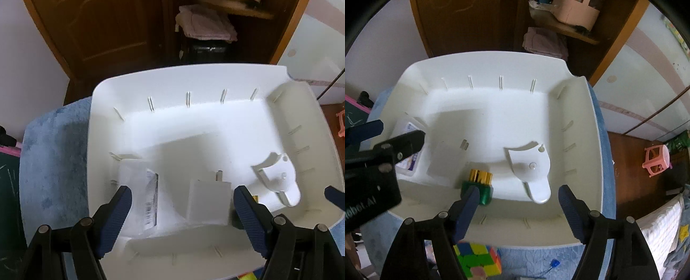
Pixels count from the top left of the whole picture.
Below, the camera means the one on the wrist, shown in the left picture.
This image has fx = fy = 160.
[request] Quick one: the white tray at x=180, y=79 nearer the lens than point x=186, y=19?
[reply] Yes.
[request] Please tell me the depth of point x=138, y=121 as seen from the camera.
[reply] 10.2 inches.
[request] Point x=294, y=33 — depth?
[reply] 15.5 inches.
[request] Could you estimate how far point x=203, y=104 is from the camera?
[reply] 10.3 inches.
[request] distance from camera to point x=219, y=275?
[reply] 4.3 inches.
